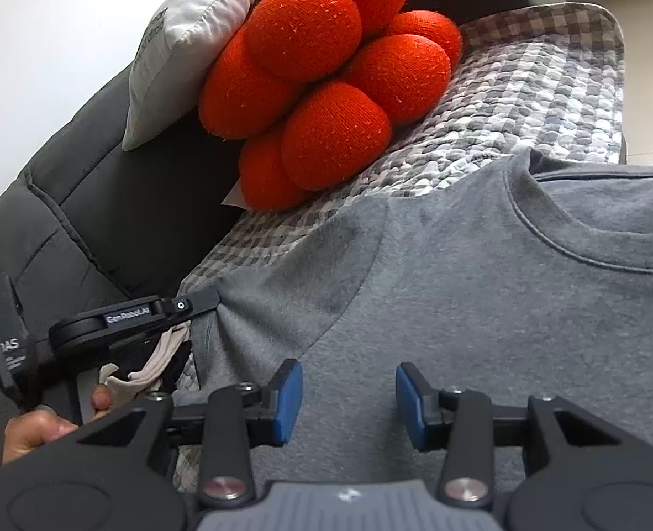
Looking at this photo, what's the depth of the grey sweatshirt at pixel (536, 324)? That's 14.4 centimeters.
As seen in the photo, which lies farther from the camera: point (266, 233) or point (242, 8)? Point (266, 233) is further.
distance the orange cushion at pixel (326, 91) and the grey sweatshirt at pixel (536, 324) About 36.0 centimeters apart.
Is the orange cushion at pixel (326, 91) at a shallower depth than point (255, 394)? Return a boolean. false
How far off is the pale pillow at pixel (210, 20) from whoever took this picture? Its depth is about 37.6 centimeters.
What is the depth value of point (562, 297)? Point (562, 297) sits about 14.2 centimeters away.
What's the distance to point (326, 59) from the camera position? The camera is 39.6 centimeters from point (326, 59).
Can you measure point (196, 12) to the pale pillow at pixel (210, 20)? ~1.8 centimeters
